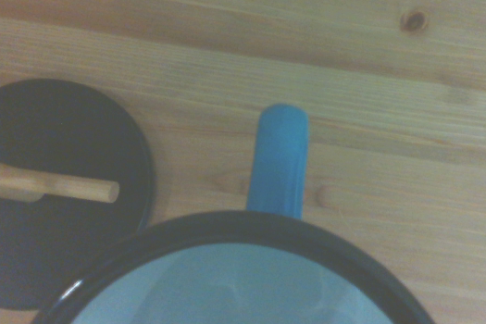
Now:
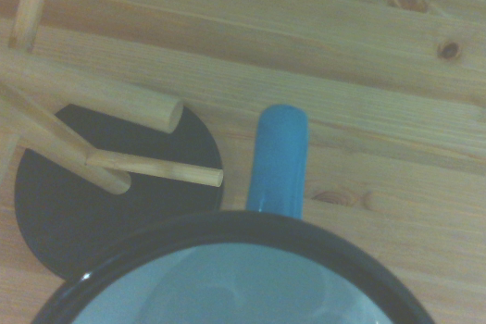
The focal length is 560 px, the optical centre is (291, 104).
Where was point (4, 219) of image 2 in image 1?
out of view
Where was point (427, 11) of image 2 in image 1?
out of view
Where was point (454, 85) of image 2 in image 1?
[419, 61]
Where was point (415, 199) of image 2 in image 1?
[374, 193]
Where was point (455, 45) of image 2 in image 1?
[421, 16]
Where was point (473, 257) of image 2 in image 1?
[440, 256]
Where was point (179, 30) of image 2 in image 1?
[103, 8]
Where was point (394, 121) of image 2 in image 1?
[351, 105]
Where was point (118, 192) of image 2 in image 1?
[31, 200]
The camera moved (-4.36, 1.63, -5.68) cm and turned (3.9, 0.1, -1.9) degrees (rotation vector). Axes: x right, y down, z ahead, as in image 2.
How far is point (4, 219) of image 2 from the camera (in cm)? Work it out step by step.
In image 1: out of view, so can't triangulate
Estimated depth ≈ 43.4 cm
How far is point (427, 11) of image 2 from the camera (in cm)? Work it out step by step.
In image 1: out of view, so can't triangulate
Estimated depth ≈ 50.5 cm
